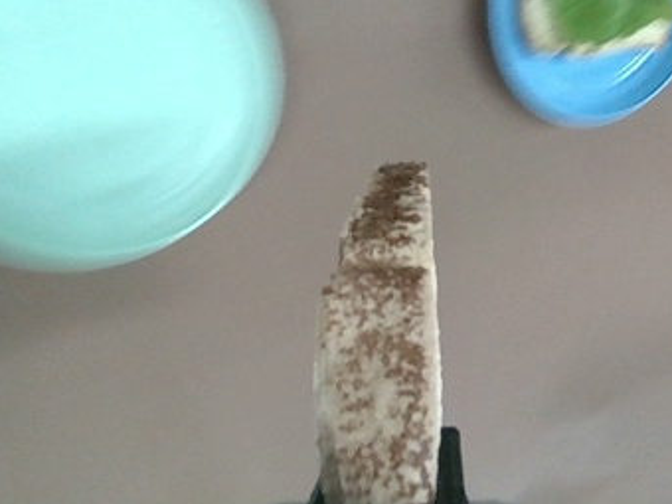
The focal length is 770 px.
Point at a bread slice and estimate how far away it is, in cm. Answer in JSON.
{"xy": [376, 366], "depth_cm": 12.6}
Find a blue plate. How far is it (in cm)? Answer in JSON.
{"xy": [566, 89], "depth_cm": 58.0}
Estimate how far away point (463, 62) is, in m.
0.542
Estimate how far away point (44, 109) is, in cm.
41.6
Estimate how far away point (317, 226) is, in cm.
53.2
